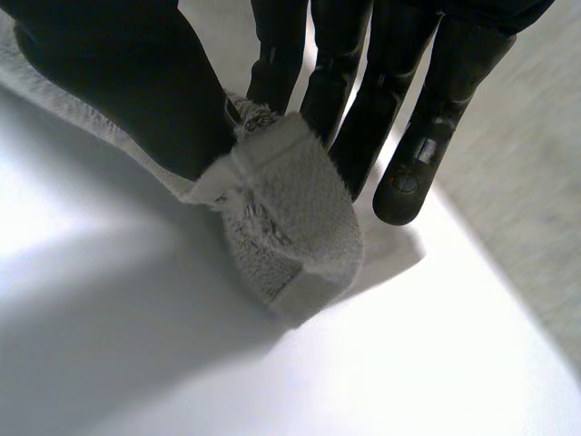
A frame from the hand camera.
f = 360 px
**Question:** Please report the distance between the lens and the point at (520,326). I need it in centimetres.
**Answer:** Around 47.8 centimeters

**Question:** Camera-to-point at (549,106) range (centimetres)?
**Answer:** Around 49.2 centimeters

**Question:** Estimate how far from the lens the point at (544,68) is. I need it in centimetres.
**Answer:** Around 48.7 centimeters

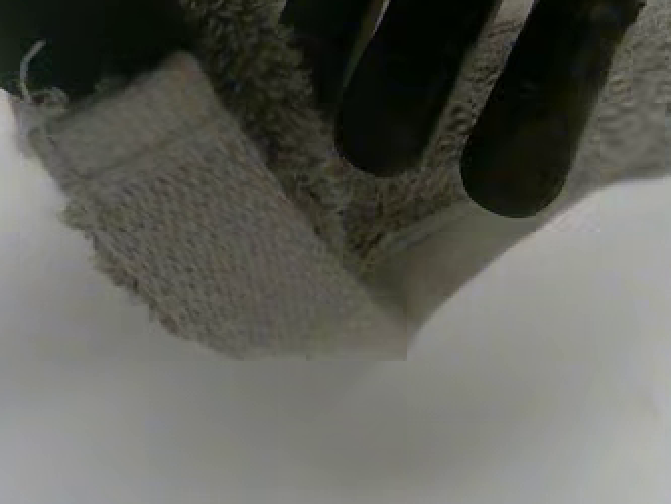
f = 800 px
**Question:** Please report the distance between the lens and the point at (631,317). I need it in centimetres.
**Answer:** Around 23.1 centimeters

**Question:** Camera-to-point at (15,410) range (centimetres)?
**Answer:** Around 19.4 centimeters

**Question:** Estimate how far from the lens the point at (337,460) is. I need it in centimetres.
**Answer:** Around 21.0 centimeters

